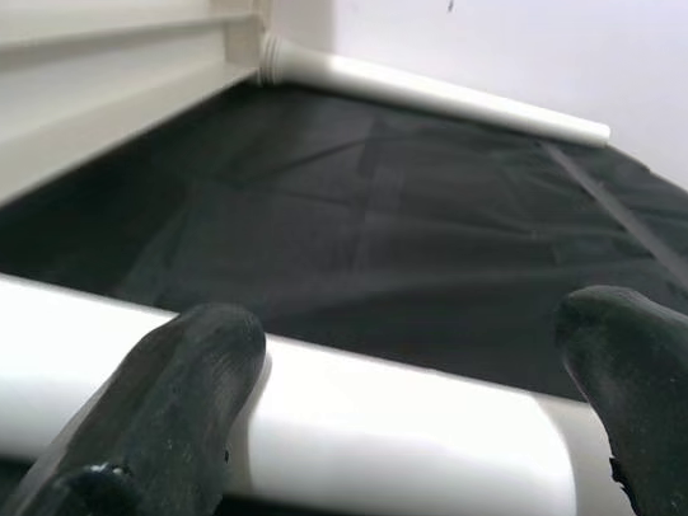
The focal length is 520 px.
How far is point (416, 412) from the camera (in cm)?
10.5
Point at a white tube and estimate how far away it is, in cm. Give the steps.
Pixel: (286, 61)
Endpoints: (263, 57), (593, 145)
Apparent span = √((593 - 263)² + (145 - 57)²) = 342 px
Real span ≈ 34.5 cm
Distance = focal length · real span / apparent span = 520 · 34.5 / 342 = 52.5 cm
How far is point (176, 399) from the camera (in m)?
0.07
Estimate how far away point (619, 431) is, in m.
0.08
